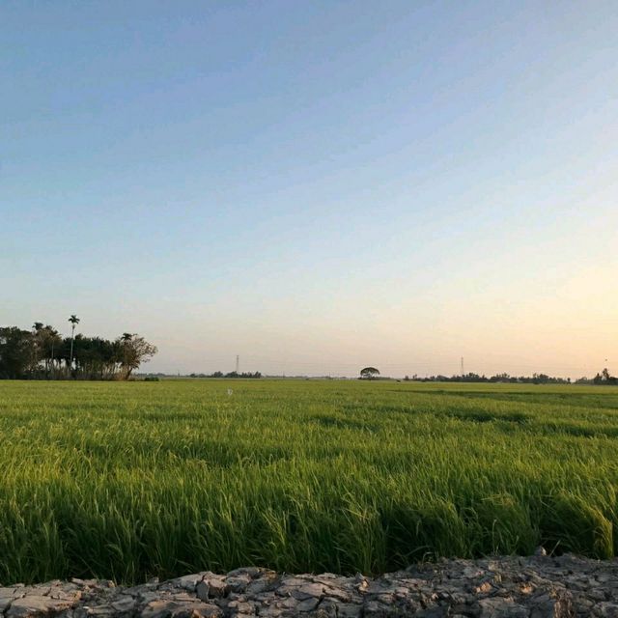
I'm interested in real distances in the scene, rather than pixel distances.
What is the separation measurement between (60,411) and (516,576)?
1621 cm

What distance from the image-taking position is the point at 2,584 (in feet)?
9.91

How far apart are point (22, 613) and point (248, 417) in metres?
11.9

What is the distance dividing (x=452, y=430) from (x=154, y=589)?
9.91m

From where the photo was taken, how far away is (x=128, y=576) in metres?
3.13

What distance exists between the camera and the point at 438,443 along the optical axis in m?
8.41

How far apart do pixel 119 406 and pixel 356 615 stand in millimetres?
18832

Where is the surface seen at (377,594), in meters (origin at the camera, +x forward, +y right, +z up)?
(2.52, 0.33, -1.39)

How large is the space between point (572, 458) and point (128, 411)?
13129 mm

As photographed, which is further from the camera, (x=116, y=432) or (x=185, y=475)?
(x=116, y=432)

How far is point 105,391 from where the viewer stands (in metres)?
35.7

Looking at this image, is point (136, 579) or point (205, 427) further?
point (205, 427)

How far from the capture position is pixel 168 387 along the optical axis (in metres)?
49.4

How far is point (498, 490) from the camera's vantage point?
4539 mm

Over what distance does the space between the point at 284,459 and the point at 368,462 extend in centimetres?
106

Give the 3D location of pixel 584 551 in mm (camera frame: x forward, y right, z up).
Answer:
(3699, 1976, -1741)

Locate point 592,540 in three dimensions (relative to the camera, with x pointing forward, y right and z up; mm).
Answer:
(3766, 2068, -1688)

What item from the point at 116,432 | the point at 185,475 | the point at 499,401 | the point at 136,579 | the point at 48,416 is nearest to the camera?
the point at 136,579

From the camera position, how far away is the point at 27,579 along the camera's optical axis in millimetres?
3111

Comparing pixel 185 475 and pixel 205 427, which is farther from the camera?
pixel 205 427

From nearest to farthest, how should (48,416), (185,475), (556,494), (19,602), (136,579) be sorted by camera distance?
(19,602) → (136,579) → (556,494) → (185,475) → (48,416)

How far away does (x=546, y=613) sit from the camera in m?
2.29

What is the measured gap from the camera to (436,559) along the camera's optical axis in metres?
3.36
